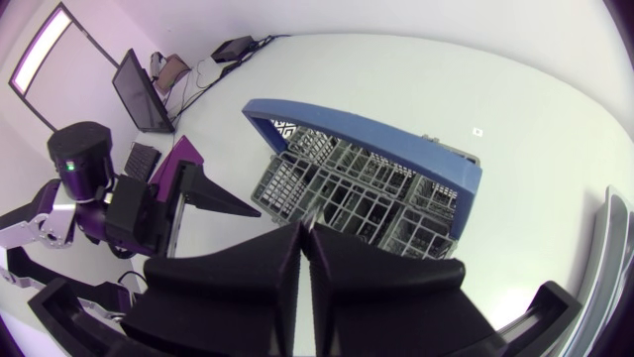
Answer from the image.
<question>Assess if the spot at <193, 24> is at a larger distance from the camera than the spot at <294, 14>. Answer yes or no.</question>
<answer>Yes</answer>
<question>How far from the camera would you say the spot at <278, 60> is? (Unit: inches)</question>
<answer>26.9</answer>
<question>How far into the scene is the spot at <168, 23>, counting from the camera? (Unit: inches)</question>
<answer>45.4</answer>
